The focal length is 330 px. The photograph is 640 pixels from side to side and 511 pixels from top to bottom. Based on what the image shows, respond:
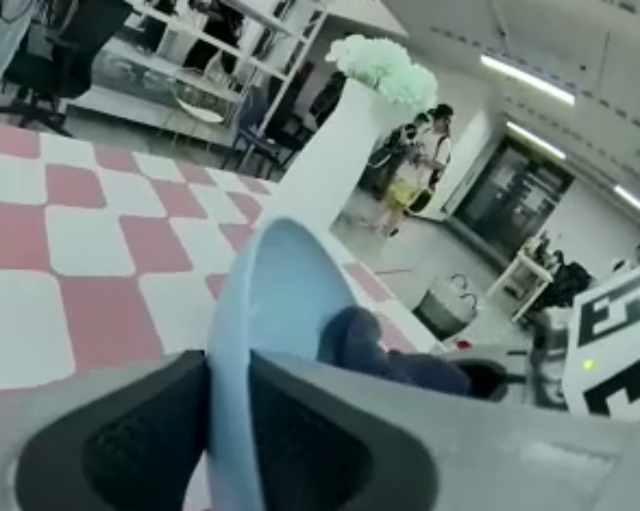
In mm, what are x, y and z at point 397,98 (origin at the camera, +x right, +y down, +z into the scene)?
(92, -167, 344)

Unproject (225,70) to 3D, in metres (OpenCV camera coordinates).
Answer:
(-0.897, -1.892, 2.917)

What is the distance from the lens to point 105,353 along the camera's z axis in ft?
0.61

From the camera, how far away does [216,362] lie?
0.10 m

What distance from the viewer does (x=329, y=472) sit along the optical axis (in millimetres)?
80

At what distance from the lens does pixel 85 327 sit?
0.19m

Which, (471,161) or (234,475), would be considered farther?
(471,161)

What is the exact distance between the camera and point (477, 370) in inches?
8.80

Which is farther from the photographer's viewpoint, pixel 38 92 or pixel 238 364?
pixel 38 92

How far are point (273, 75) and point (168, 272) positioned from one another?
3311 mm

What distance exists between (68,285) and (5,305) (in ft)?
0.17

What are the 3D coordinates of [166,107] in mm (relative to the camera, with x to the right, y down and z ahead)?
(-1303, -1290, 2451)

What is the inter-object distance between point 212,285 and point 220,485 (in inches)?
8.73

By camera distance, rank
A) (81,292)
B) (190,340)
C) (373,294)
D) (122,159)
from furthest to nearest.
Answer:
(373,294)
(122,159)
(190,340)
(81,292)

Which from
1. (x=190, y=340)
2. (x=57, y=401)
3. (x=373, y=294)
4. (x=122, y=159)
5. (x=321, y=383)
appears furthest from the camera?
(x=373, y=294)

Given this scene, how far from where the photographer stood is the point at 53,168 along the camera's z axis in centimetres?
27.2

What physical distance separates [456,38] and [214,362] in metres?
5.03

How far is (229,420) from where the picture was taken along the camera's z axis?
4.07 inches

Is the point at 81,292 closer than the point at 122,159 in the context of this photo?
Yes

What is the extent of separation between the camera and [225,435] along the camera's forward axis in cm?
10.4

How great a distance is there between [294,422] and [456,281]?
2674mm

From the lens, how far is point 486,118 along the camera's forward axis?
485.8cm

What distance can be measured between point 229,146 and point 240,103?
0.44 metres
